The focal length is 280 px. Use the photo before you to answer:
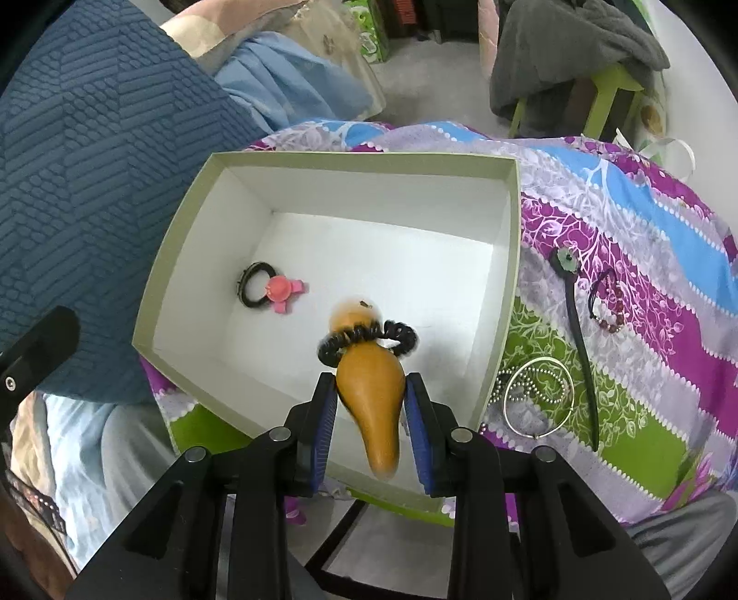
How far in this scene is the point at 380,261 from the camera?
0.803ft

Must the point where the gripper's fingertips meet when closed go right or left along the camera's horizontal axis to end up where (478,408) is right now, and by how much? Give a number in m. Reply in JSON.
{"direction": "right", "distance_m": 0.047}

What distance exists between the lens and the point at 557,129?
57.9 centimetres

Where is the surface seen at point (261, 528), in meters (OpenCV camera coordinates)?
(-0.022, 0.046, 0.043)

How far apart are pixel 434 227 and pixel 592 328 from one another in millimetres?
162

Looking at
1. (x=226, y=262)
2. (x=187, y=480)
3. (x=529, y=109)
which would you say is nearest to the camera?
(x=187, y=480)

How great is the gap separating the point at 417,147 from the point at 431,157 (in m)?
0.144

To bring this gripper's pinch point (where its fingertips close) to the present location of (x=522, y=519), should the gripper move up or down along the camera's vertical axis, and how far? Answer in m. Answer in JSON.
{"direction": "down", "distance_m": 0.022}

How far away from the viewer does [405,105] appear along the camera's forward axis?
80.7cm

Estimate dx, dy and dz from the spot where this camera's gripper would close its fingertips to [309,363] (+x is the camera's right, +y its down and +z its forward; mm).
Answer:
(-51, 12, 111)

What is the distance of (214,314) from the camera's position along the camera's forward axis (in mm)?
249

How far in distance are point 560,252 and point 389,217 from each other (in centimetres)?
15.1

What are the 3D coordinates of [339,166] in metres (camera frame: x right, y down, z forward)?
(-0.018, -0.093, 0.168)

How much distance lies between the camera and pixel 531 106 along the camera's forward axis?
1.668 feet

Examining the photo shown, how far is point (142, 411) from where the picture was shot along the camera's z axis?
194 millimetres

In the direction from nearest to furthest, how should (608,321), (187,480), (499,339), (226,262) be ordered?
(187,480)
(499,339)
(608,321)
(226,262)

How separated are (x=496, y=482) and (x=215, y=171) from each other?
272 mm

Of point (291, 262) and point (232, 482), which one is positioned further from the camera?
point (291, 262)

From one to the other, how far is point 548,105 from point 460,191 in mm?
700

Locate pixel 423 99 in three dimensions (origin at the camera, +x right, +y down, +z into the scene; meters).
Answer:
(0.204, -0.745, 0.797)

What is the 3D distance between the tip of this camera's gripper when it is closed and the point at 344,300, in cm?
12.5

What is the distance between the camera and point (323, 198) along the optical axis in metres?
0.230

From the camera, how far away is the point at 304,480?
63mm

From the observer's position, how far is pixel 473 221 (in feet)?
0.635

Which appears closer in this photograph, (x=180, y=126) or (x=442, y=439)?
(x=442, y=439)

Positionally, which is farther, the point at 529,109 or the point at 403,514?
the point at 529,109

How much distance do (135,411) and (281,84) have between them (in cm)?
45.5
